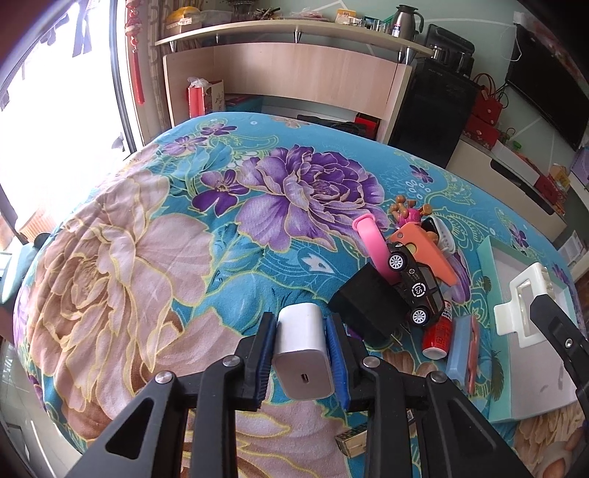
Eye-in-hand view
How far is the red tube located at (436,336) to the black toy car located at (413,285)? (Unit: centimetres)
About 5.4 centimetres

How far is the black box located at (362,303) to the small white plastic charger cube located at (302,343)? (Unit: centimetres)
About 6.8 centimetres

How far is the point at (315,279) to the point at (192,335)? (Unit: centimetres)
About 10.9 centimetres

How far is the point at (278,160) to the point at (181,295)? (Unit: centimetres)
About 22.0 centimetres

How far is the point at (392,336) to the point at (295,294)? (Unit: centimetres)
About 8.7 centimetres

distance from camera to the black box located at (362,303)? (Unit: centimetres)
About 15.1 centimetres

